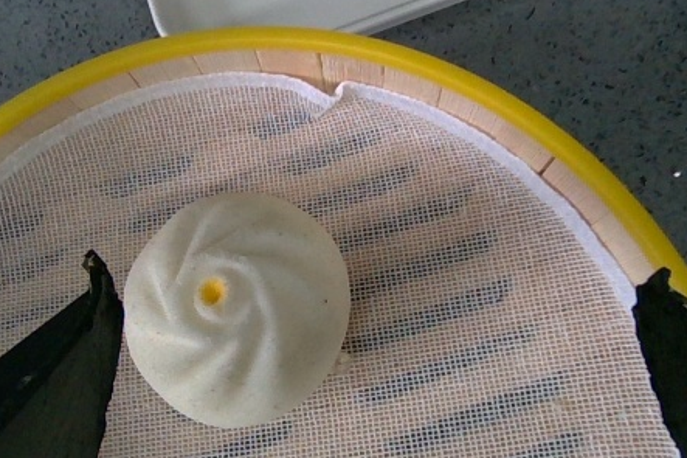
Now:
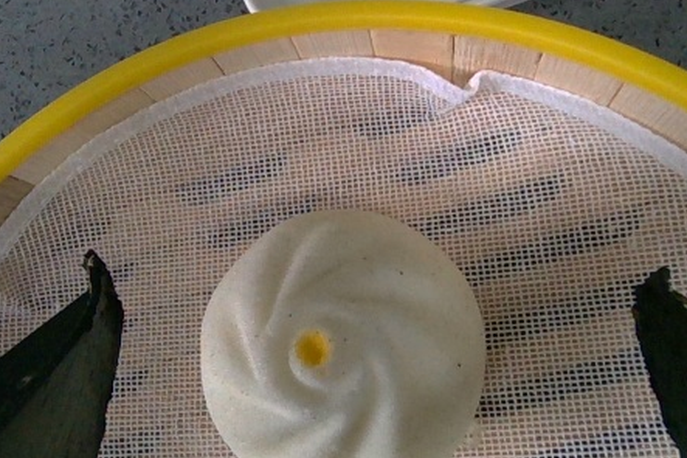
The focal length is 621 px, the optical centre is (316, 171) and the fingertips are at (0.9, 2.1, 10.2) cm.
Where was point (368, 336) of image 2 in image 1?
[254, 280]
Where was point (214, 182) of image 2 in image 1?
[133, 178]
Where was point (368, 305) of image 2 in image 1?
[254, 257]
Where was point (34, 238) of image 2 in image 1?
out of view
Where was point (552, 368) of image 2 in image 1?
[406, 311]
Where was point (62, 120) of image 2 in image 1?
[1, 126]
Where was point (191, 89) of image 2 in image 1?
[112, 99]
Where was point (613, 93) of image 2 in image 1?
[437, 96]
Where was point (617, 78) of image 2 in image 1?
[440, 85]
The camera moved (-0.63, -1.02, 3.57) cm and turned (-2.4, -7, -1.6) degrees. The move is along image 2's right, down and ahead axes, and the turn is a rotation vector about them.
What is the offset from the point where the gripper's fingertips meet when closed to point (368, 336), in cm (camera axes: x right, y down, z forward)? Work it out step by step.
In image 1: (254, 280)
Lens distortion: small
Without the rotation = (254, 280) rotated by (2.4, 7, 1.6) degrees = (328, 252)
Shift in y = 252 - 336 = -84 px
Pixels from centre = 252 - 171 = 81 px
Depth = (focal length × move down - pixels from centre × move ahead) / shift = (621 × (-1.02) - 81 × 3.57) / (-84) = (-633.42 - 289.17) / (-84) = -922.59 / (-84) = 11.0 cm
Right of the camera = (x - centre x) × depth / focal length = (368 - 316) × 11.0 / 621 = 0.9 cm
Down from the camera = (y - centre y) × depth / focal length = (336 - 171) × 11.0 / 621 = 2.9 cm
Offset = (right, down, depth) - fingertips = (0.9, 2.9, 11.0) - (0.9, 2.1, 10.2) = (0.0, 0.8, 0.8) cm
Between the fingers? maybe
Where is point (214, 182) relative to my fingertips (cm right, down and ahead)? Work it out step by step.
In image 1: (133, 178)
Lens distortion: small
Without the rotation = (133, 178) rotated by (2.4, 7, 1.6) degrees = (213, 148)
Shift in y = 148 - 182 = -34 px
Pixels from centre = 148 - 171 = -23 px
Depth = (focal length × move down - pixels from centre × move ahead) / shift = (621 × (-1.02) - (-23) × 3.57) / (-34) = (-633.42 - (-82.11)) / (-34) = -551.31 / (-34) = 16.2 cm
Right of the camera = (x - centre x) × depth / focal length = (214 - 316) × 16.2 / 621 = -2.7 cm
Down from the camera = (y - centre y) × depth / focal length = (182 - 171) × 16.2 / 621 = 0.3 cm
Offset = (right, down, depth) - fingertips = (-2.7, 0.3, 16.2) - (0.9, 2.1, 10.2) = (-3.6, -1.8, 6.0) cm
Between the fingers? no
